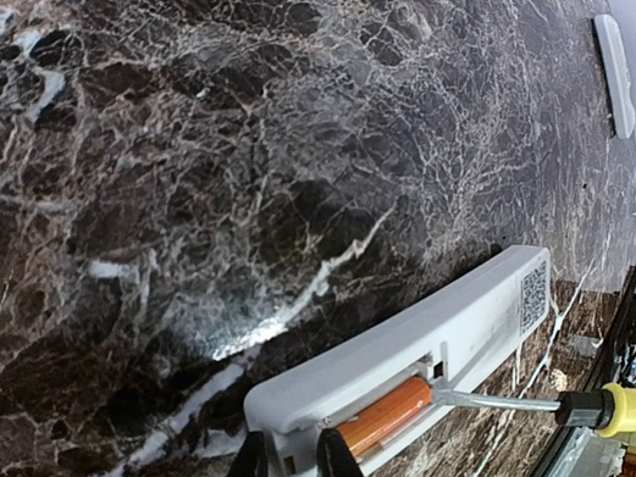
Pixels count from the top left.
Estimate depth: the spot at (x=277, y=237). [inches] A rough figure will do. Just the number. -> 4
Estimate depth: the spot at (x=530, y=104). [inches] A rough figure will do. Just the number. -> 8
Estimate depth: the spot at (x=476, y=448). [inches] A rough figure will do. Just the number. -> 8
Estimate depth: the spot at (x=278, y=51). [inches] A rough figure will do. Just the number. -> 4
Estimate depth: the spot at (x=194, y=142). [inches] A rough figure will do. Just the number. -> 4
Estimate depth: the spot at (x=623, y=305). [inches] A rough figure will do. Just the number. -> 17
